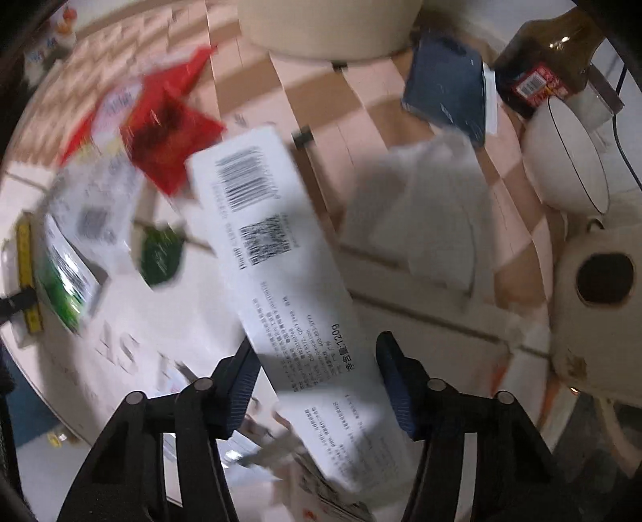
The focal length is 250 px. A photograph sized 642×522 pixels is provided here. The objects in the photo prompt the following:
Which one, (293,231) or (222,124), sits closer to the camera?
(293,231)

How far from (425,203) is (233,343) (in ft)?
0.463

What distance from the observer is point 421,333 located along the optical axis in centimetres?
13.5

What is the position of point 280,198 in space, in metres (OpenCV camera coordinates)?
(-0.017, -0.030, 0.098)

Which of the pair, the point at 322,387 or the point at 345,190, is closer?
the point at 322,387

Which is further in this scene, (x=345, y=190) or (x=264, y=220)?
(x=345, y=190)

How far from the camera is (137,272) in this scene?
0.422 ft

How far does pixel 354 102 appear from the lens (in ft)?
0.462

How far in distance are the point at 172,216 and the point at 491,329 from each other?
0.723ft

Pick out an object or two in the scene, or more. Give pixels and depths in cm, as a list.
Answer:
- long white barcoded box (281,261): 9.8 cm

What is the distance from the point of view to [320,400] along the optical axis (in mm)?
92

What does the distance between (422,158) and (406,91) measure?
0.195ft

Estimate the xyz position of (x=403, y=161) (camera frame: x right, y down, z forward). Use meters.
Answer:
(0.052, -0.070, 0.139)

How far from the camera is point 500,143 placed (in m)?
0.141

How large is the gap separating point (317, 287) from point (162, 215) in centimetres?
11.3

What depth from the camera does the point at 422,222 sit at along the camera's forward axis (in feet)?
0.452

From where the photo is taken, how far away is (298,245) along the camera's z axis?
0.099 metres

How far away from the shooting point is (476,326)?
0.135m
